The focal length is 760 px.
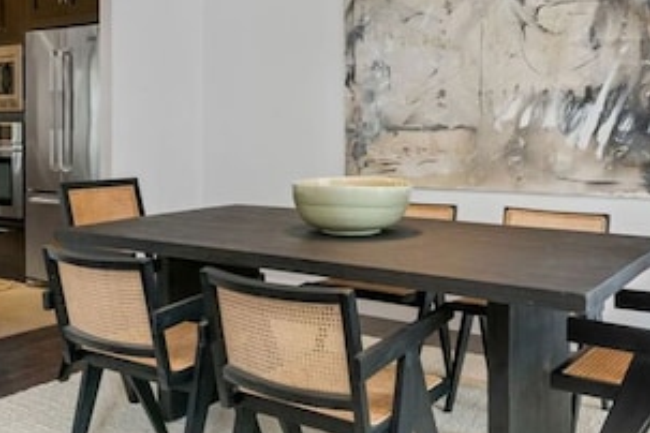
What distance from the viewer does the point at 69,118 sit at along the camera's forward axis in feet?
16.3

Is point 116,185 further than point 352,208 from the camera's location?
Yes

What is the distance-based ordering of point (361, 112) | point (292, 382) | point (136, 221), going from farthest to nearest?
point (361, 112) → point (136, 221) → point (292, 382)

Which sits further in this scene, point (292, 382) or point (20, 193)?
point (20, 193)

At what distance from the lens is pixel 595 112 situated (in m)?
3.58

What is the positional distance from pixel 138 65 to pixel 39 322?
163 cm

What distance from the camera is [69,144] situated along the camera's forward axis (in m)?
5.00

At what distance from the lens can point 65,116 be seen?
16.4ft

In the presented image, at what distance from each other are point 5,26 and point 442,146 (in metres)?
3.34

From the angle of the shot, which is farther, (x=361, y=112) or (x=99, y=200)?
(x=361, y=112)

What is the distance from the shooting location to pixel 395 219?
102 inches

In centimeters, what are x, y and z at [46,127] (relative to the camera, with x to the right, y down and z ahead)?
(-187, -61, 512)

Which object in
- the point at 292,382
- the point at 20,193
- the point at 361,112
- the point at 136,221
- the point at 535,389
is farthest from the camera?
the point at 20,193

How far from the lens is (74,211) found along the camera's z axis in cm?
326

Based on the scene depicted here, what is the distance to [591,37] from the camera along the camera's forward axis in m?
3.55

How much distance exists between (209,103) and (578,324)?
3450mm

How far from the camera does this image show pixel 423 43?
410 cm

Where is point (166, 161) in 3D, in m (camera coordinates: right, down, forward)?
(-1.03, -0.36, 4.96)

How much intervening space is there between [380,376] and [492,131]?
2.17 metres

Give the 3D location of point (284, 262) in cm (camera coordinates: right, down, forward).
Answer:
(-12, 13, 220)

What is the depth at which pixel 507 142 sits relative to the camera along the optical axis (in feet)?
12.7

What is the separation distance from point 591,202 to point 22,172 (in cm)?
378

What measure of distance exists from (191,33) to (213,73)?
307 millimetres
